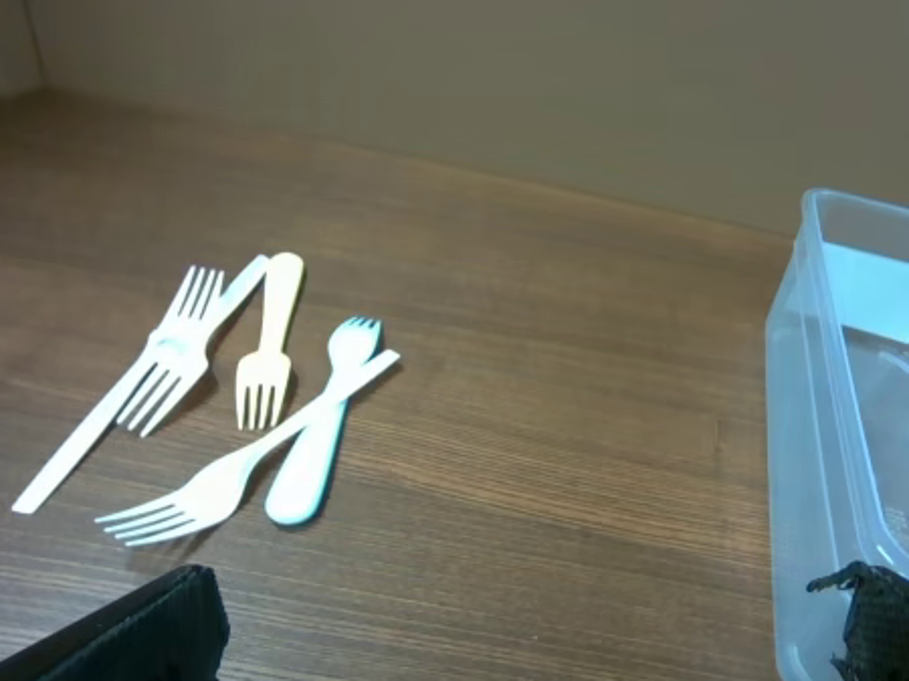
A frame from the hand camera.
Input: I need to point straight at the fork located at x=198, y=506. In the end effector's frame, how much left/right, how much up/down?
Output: Left: 145 mm / down: 105 mm.
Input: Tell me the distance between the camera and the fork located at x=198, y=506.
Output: Roughly 279 mm.
